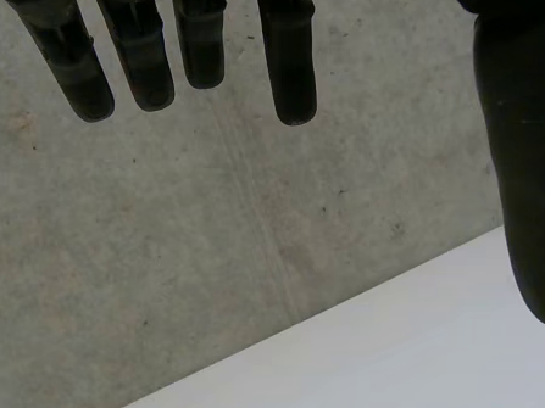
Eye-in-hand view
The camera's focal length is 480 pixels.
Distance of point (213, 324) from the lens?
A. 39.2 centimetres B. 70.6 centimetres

B

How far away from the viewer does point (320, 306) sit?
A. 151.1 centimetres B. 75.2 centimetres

B

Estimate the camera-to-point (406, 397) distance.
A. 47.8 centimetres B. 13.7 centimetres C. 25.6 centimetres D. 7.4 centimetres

A

